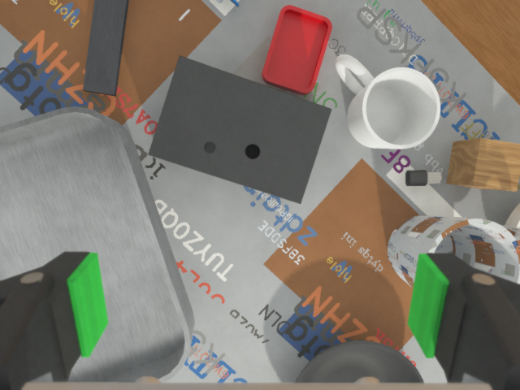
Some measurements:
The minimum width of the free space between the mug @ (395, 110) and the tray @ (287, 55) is 0.016 meters.
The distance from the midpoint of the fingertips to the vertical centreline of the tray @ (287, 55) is 0.165 meters.
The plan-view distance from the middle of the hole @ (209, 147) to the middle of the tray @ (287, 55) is 0.129 meters.
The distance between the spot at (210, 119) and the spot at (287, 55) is 0.115 meters.
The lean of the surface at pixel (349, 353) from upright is 58 deg.
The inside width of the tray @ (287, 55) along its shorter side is 0.045 meters.
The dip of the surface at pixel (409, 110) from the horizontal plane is 84 deg.
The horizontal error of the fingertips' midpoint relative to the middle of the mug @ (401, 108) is 0.171 meters.
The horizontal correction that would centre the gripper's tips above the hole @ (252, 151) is 0.054 meters.
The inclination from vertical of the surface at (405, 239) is 5 deg.
